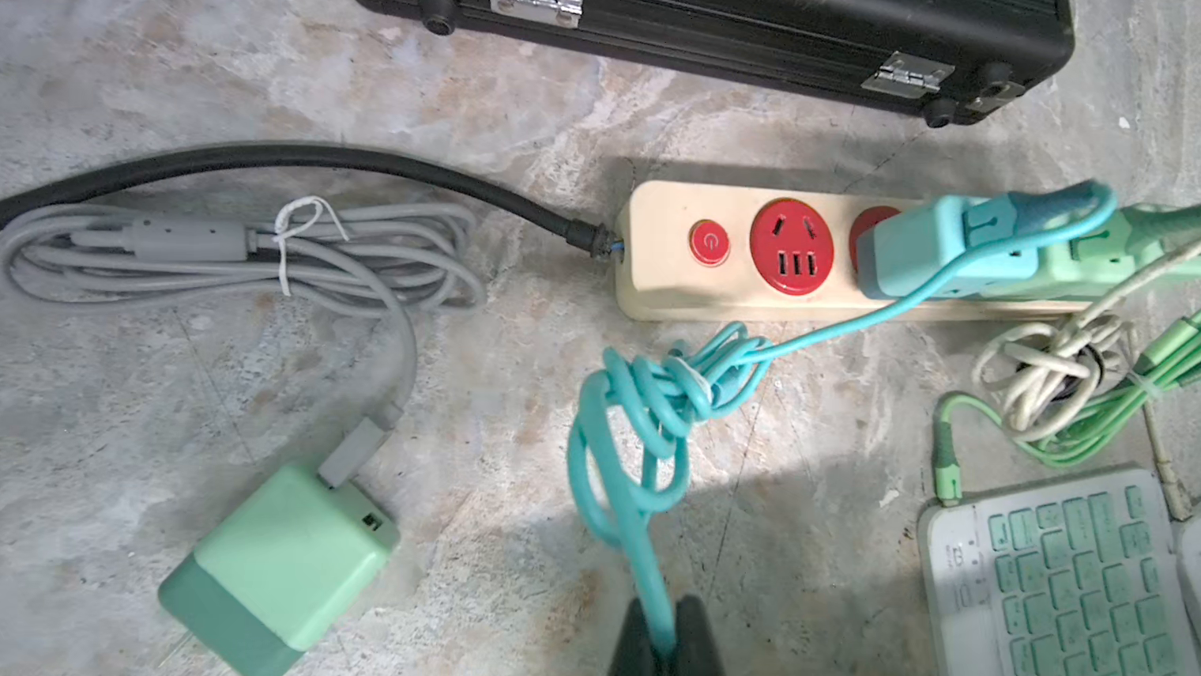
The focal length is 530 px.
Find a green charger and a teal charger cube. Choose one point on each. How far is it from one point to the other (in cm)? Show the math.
Green charger: pixel (276, 572), depth ≈ 15.0 cm
Teal charger cube: pixel (914, 242), depth ≈ 18.2 cm
Difference across the image ≈ 21.5 cm
Depth difference = 18.2 - 15.0 = 3.2 cm
Straight-line distance = √(difference across the image² + depth difference²) = √(21.5² + 3.2²) = 21.7 cm
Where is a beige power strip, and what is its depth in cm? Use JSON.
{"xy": [687, 272], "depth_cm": 20.0}
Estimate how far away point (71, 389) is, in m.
0.17
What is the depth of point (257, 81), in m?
0.20
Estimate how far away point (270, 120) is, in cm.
19.4
